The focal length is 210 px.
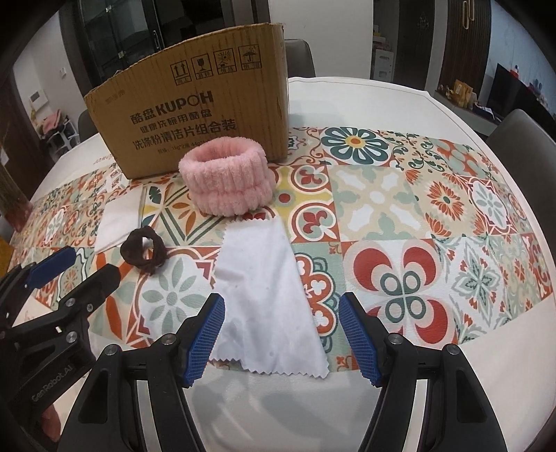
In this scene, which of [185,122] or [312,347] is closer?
[312,347]

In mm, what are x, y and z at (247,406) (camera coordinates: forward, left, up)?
(106, 22, -108)

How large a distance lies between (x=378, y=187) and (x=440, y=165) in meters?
0.123

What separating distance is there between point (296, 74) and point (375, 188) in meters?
0.477

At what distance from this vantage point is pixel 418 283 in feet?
0.459

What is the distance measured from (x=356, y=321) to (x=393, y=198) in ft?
0.475

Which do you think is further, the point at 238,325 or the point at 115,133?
the point at 115,133

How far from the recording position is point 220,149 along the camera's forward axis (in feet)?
0.578

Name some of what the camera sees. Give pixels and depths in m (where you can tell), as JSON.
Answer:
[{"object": "box", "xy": [194, 111], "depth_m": 0.165}, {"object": "tiled-pattern cloth", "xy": [400, 215], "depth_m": 0.175}, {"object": "round table", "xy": [416, 104], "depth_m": 0.334}, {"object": "pink band", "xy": [226, 178]}, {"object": "scrunchie", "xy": [144, 252], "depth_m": 0.177}]

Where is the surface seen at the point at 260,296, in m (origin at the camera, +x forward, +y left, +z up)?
(0.142, 0.014, -0.039)

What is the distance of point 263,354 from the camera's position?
0.397 feet

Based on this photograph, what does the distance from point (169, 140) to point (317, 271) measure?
20.2cm

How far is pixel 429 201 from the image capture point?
0.596 feet

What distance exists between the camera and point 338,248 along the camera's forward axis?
16.3 centimetres

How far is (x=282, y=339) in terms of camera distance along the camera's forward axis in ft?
0.410

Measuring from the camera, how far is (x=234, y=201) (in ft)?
0.557

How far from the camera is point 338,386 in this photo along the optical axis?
0.110m

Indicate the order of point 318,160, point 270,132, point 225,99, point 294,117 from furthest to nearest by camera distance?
1. point 294,117
2. point 318,160
3. point 270,132
4. point 225,99
